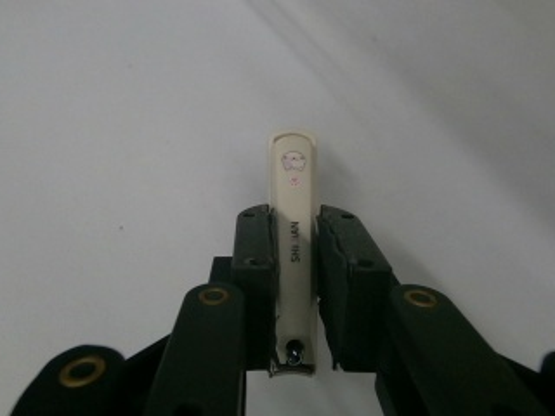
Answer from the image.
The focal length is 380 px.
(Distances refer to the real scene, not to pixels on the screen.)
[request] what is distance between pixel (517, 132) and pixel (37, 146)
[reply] About 18.6 centimeters
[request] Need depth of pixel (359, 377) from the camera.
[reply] About 11.5 centimeters
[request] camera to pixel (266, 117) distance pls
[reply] About 14.7 centimeters
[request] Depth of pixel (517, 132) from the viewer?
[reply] About 13.7 centimeters
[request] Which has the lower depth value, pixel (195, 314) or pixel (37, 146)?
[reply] Pixel (195, 314)
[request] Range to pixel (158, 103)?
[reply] About 15.3 centimeters
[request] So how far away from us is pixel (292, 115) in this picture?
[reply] About 14.6 centimeters
